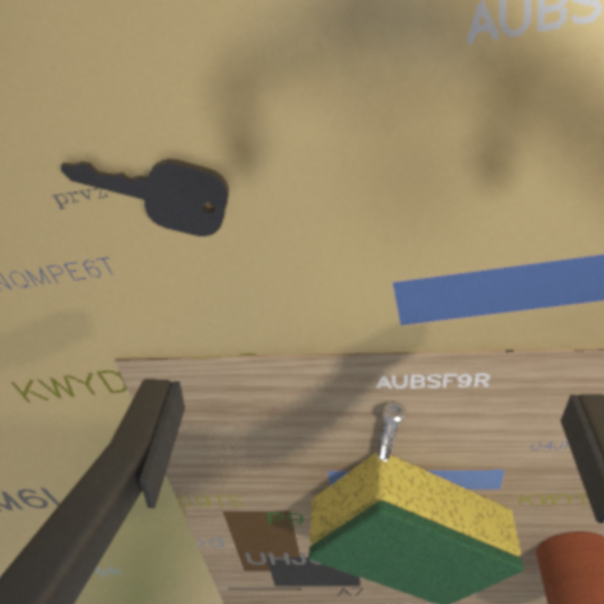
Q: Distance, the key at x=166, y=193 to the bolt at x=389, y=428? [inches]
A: Approximately 5.2 in.
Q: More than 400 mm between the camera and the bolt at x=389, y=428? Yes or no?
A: No.
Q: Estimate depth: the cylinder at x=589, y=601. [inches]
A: Approximately 11.0 in.
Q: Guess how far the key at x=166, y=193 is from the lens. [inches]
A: Approximately 7.0 in.
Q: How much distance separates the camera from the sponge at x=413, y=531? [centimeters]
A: Approximately 25.1 cm.
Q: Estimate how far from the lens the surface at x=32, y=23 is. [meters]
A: Approximately 0.148 m.
